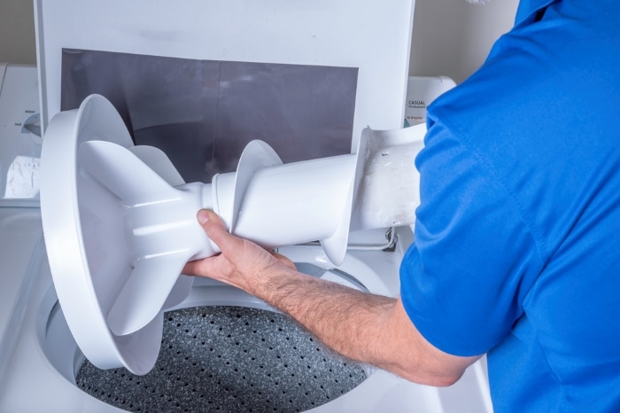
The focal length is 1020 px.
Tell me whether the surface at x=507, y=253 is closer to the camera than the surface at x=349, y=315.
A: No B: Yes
B: Yes
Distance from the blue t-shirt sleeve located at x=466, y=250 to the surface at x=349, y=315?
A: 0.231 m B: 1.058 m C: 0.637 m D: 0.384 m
D: 0.384 m
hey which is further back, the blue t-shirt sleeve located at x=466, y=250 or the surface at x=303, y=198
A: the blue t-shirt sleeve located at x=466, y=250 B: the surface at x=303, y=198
B: the surface at x=303, y=198
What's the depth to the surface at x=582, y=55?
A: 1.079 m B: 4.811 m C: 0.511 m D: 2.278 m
A: 1.079 m
